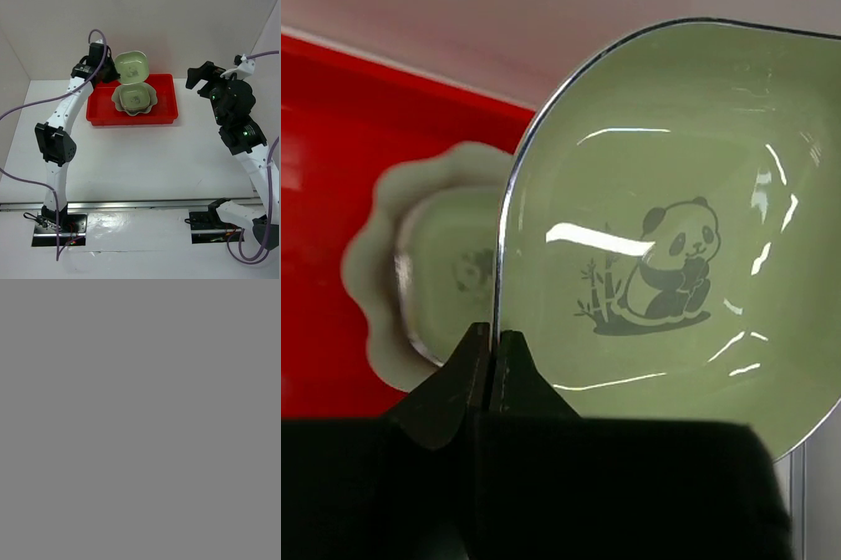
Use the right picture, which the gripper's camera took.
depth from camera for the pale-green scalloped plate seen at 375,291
34.0 centimetres.
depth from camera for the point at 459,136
42.5 centimetres.
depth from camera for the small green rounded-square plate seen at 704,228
18.7 centimetres.
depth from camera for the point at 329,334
37.5 centimetres.
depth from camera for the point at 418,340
36.6 centimetres.
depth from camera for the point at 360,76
33.6 centimetres.
